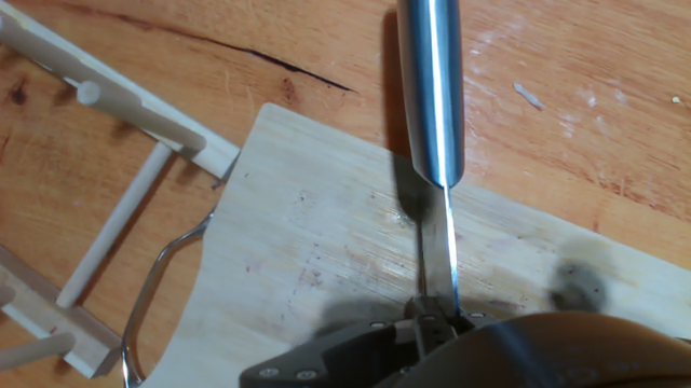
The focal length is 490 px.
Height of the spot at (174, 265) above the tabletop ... 0.000 m
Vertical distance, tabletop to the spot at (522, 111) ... 0.000 m
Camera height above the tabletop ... 0.267 m
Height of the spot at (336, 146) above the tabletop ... 0.018 m
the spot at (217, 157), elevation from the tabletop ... 0.019 m
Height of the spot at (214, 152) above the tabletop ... 0.019 m
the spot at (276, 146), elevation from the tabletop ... 0.019 m
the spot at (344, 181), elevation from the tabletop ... 0.018 m
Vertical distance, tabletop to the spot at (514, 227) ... 0.018 m
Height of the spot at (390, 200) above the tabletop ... 0.018 m
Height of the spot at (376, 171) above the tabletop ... 0.018 m
